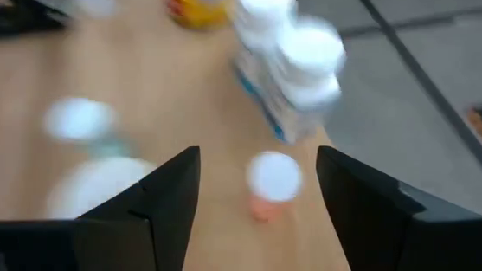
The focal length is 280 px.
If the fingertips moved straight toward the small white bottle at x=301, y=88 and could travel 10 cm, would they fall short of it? nope
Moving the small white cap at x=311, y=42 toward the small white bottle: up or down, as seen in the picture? down
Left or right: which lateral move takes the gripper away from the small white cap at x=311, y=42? left
